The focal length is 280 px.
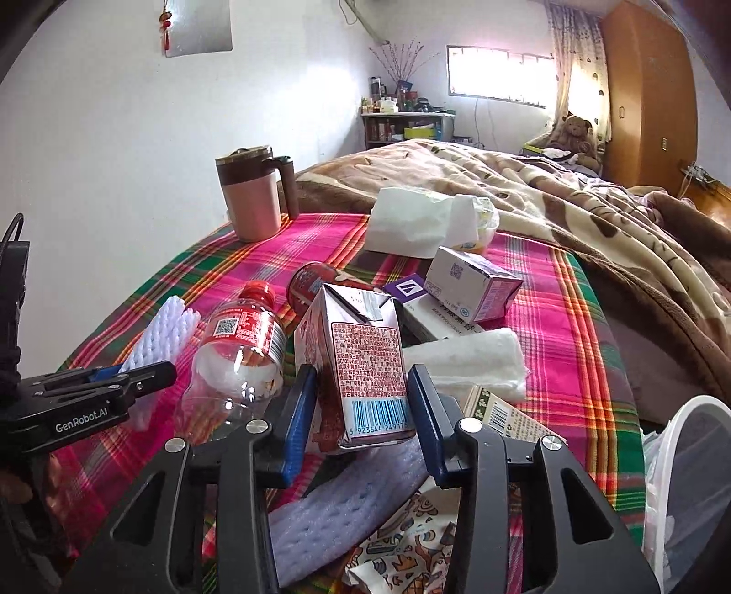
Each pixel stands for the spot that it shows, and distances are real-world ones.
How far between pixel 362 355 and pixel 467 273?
11.2cm

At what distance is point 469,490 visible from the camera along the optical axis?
0.176 ft

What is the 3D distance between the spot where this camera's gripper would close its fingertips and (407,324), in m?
0.097

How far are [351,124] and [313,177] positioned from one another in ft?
5.534

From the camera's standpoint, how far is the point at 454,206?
0.271m

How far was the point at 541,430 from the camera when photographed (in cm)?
10.9

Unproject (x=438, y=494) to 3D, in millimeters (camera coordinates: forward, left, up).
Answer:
(100, -35, -83)

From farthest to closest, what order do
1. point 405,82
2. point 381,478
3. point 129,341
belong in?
point 405,82 > point 129,341 > point 381,478

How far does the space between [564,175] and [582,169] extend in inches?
37.36

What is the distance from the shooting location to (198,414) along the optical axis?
12.6cm

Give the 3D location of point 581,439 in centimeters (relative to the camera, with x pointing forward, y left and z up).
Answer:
(12.6, -14.7, -8.9)

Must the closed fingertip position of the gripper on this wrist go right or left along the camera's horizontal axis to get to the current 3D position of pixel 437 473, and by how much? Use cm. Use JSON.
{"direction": "right", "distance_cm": 2.1}

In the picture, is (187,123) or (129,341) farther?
(187,123)

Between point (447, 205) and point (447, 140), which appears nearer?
point (447, 205)

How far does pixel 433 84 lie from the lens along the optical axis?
189.1 centimetres

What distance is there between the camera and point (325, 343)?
0.366 feet

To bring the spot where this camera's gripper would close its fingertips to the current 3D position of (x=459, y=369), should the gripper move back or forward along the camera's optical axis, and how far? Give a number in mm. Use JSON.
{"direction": "forward", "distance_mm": 20}

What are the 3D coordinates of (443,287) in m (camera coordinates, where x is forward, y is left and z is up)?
(0.201, -0.062, 0.012)

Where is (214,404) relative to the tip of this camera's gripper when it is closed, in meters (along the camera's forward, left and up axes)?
(0.001, 0.078, -0.017)

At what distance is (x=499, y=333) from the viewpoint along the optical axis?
15.0cm

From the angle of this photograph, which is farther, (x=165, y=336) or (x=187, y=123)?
(x=187, y=123)

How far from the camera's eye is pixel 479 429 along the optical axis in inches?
2.87

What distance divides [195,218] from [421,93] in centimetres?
219.5

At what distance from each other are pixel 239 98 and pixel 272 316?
1474 mm

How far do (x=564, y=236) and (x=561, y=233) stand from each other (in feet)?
0.033

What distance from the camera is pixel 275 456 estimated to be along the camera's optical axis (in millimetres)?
68

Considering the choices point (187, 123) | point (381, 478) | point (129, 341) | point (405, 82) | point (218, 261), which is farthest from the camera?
point (405, 82)
